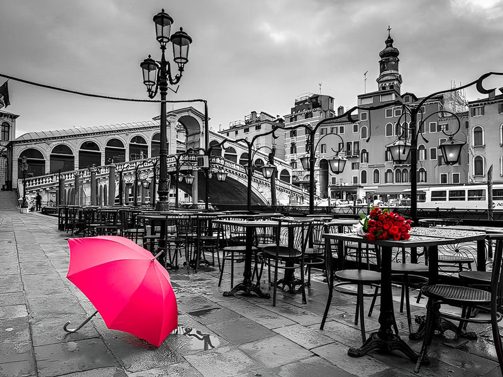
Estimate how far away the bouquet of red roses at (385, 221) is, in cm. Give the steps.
Edge pixels: (360, 223), (411, 223)
Physical size ~ 38.3 cm
Size in pixels = 411 - 360 = 51 px
Focal length ~ 380 px
Depth = focal length * physical size / size in pixels = 380 * 38.3 / 51 = 285.4 cm
